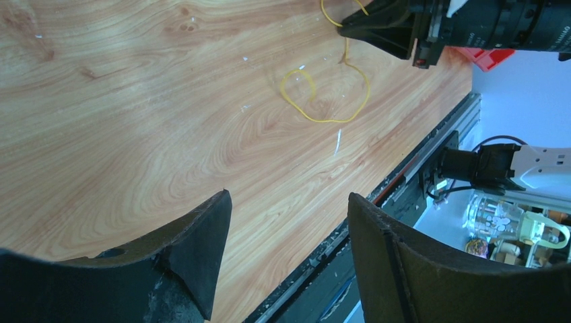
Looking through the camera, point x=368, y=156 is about 41.9 centimeters away.
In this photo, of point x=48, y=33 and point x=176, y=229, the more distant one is point x=48, y=33.
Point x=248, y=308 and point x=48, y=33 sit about 27.6 centimeters from each other.
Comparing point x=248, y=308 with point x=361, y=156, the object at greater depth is point x=361, y=156.
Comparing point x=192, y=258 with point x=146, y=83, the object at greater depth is point x=146, y=83.
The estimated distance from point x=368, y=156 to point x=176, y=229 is 36.0 centimeters.
